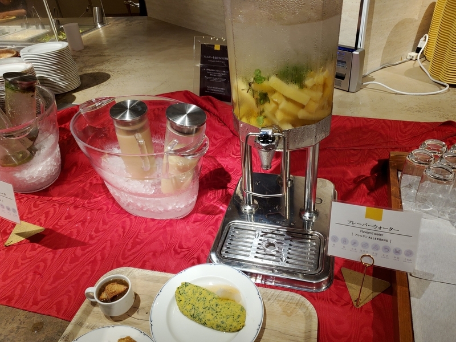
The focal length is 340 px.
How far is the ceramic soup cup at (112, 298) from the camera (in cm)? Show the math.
Edge pixels: (89, 300), (127, 277)
Actual size ≈ 8.5 cm
Size in pixels = √((127 - 89)² + (300 - 277)²) = 44 px
Distance from the camera = focal length × actual size / size in pixels = 340 × 8.5 / 44 = 65.7 cm
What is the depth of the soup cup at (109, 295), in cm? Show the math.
Edge pixels: (90, 301), (128, 278)
Actual size ≈ 8.4 cm
Size in pixels = √((128 - 90)² + (301 - 278)²) = 44 px
Distance from the camera = focal length × actual size / size in pixels = 340 × 8.4 / 44 = 64.9 cm
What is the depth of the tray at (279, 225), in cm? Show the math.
Edge pixels: (207, 260), (334, 260)
Actual size ≈ 30.0 cm
Size in pixels = 334 - 207 = 127 px
Distance from the camera = focal length × actual size / size in pixels = 340 × 30.0 / 127 = 80.3 cm
